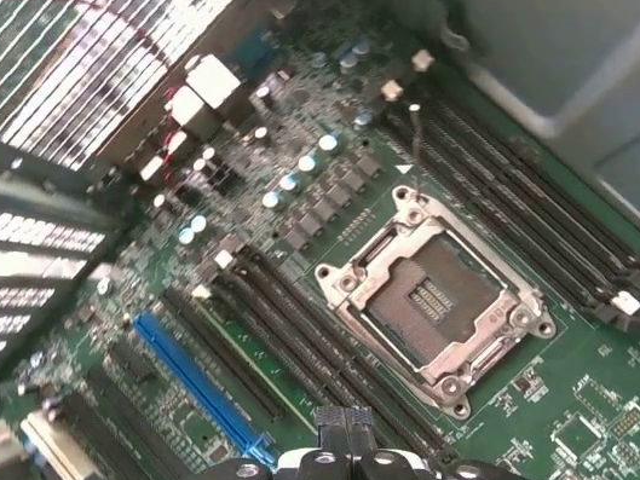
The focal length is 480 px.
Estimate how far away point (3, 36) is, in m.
0.156
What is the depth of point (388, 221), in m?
0.236
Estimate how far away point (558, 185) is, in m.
0.226
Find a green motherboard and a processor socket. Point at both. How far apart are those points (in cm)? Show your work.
Green motherboard: pixel (568, 412), depth ~ 22.2 cm
Processor socket: pixel (427, 294), depth ~ 23.4 cm
Gap in the image plane ~ 8.4 cm
Depth gap = 23.4 - 22.2 = 1.2 cm
Total distance = sqrt(gap in the image plane**2 + depth gap**2) = sqrt(8.4**2 + 1.2**2) = 8.5 cm
